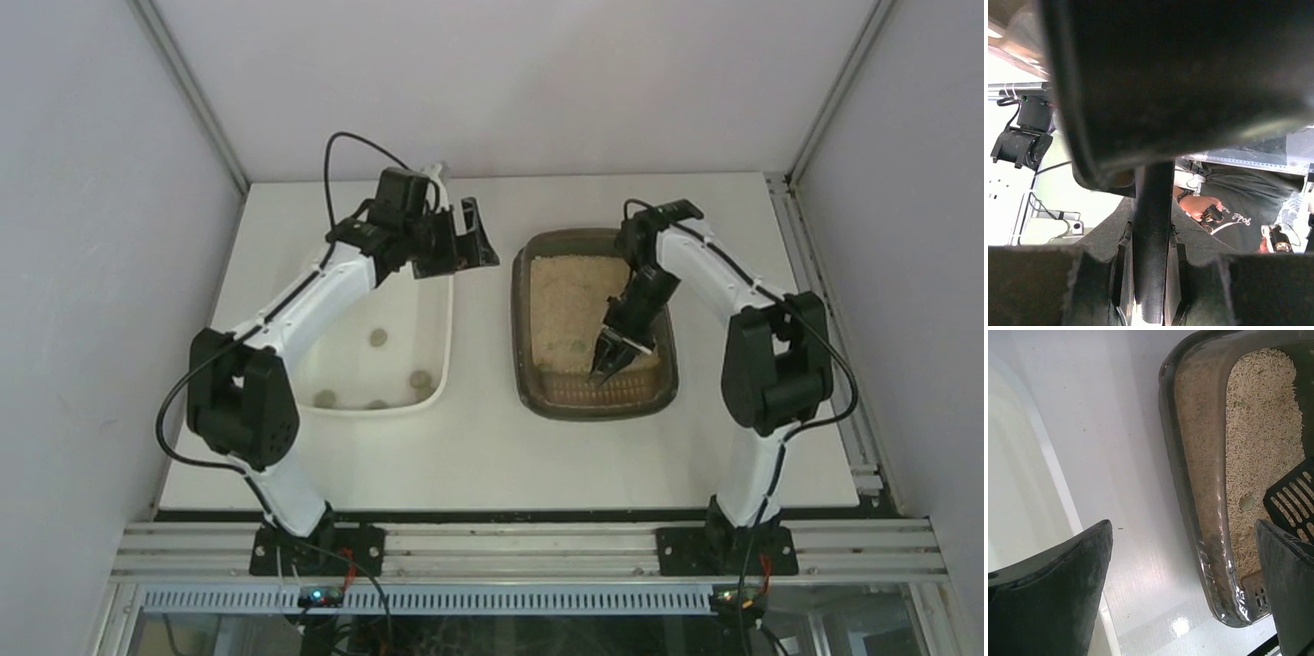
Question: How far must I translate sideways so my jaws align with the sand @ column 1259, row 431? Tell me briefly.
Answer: Just about 10.6 centimeters to the right.

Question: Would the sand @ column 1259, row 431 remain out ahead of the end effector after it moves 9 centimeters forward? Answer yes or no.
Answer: yes

